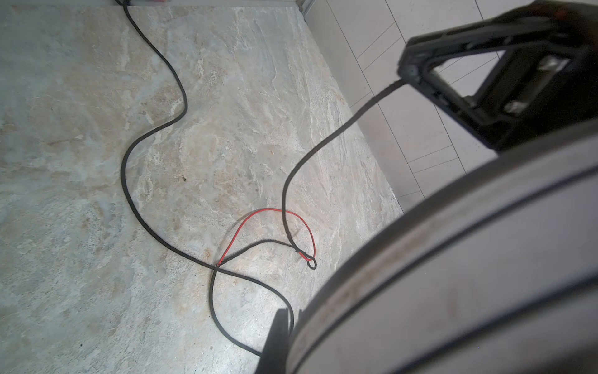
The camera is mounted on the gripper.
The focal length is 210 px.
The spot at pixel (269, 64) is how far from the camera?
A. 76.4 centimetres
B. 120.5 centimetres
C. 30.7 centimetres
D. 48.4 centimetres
D
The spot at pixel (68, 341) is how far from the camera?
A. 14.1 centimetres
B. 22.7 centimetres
B
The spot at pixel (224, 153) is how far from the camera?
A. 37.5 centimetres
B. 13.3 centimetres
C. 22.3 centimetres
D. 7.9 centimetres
A
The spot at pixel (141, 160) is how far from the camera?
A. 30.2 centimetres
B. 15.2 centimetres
A
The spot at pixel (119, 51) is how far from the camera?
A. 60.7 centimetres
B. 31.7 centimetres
B
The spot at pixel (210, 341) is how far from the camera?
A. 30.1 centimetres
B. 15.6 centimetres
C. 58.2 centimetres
A
